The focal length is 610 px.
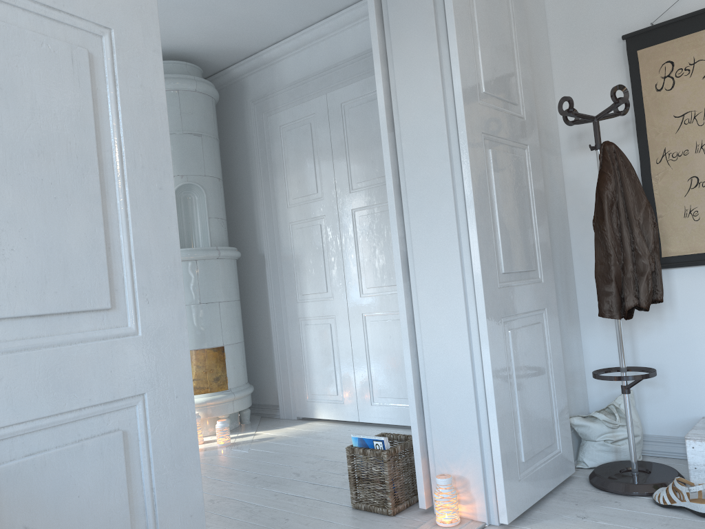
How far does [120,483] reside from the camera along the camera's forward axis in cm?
112

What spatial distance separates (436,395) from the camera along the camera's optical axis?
2420 millimetres

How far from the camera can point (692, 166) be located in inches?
109

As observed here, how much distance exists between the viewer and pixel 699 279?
2.80 meters

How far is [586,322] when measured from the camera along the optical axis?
3.14 m

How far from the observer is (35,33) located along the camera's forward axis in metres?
1.06

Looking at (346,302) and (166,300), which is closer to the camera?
(166,300)

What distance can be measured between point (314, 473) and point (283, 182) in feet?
7.46

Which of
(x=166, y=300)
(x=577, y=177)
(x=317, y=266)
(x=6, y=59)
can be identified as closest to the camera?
(x=6, y=59)

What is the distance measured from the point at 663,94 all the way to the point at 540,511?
195 centimetres

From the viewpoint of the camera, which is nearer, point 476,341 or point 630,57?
point 476,341

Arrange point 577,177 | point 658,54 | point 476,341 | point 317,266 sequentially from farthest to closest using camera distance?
point 317,266 → point 577,177 → point 658,54 → point 476,341

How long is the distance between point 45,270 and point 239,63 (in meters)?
4.12

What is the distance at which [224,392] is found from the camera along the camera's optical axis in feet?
14.2

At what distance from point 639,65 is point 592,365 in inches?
58.4

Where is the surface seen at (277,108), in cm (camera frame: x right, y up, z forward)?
(-57, 126, 461)

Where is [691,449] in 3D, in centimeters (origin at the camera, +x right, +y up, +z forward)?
(138, -71, 248)

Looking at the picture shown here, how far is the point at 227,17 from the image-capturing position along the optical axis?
404 centimetres

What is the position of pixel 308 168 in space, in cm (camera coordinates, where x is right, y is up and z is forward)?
(-32, 78, 444)

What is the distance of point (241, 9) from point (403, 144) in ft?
6.96

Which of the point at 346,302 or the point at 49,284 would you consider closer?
the point at 49,284

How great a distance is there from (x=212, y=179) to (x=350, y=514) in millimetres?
2806

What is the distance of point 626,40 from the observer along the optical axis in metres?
2.93
